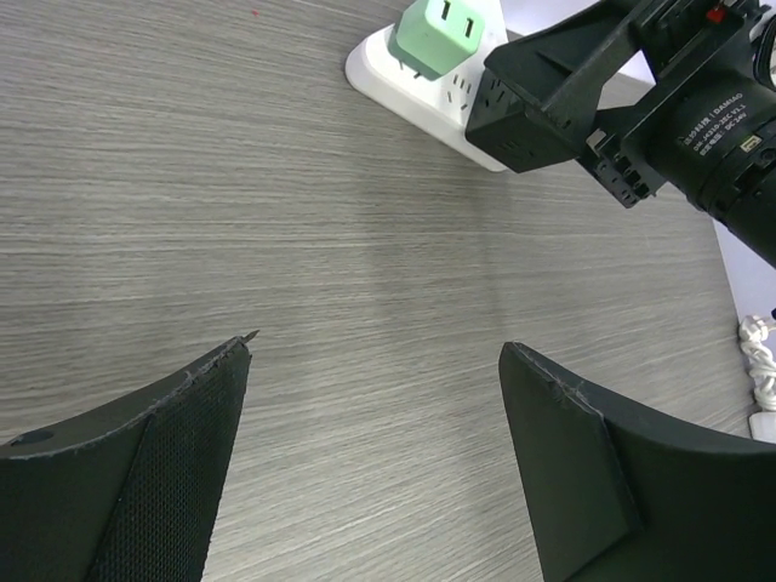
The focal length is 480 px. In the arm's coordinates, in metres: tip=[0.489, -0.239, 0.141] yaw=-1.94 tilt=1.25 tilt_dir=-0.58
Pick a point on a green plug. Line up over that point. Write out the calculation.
Green plug: pixel (438, 33)
Going straight down, the gripper lands at: (257, 389)
Gap right in the picture ≈ 0.061 m
Gap up in the picture ≈ 0.195 m
Picture right, in the arm's axes = (cos(yaw), sin(yaw)) = (cos(-1.94), sin(-1.94)) = (-0.361, -0.933)
Picture up, in the arm's axes = (-sin(yaw), cos(yaw)) = (0.933, -0.361)
Move = gap right × picture right + gap up × picture up = 0.061 × (-0.361, -0.933) + 0.195 × (0.933, -0.361) = (0.160, -0.127) m
Goal = tip + move = (0.489, -0.239) + (0.160, -0.127) = (0.649, -0.366) m
Distance to move = √(0.160² + (-0.127)²) = 0.204 m
Lined up to begin with (within 0.02 m)? 0.204 ≥ 0.02, so no
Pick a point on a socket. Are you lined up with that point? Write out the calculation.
Socket: pixel (438, 106)
Going straight down, the gripper lands at: (257, 389)
Gap right in the picture ≈ 0.094 m
Gap up in the picture ≈ 0.189 m
Picture right, in the arm's axes = (cos(yaw), sin(yaw)) = (cos(-1.94), sin(-1.94)) = (-0.361, -0.933)
Picture up, in the arm's axes = (-sin(yaw), cos(yaw)) = (0.933, -0.361)
Move = gap right × picture right + gap up × picture up = 0.094 × (-0.361, -0.933) + 0.189 × (0.933, -0.361) = (0.142, -0.156) m
Goal = tip + move = (0.489, -0.239) + (0.142, -0.156) = (0.631, -0.395) m
Distance to move = √(0.142² + (-0.156)²) = 0.211 m
Lined up (within 0.02 m)? 0.211 ≥ 0.02, so no
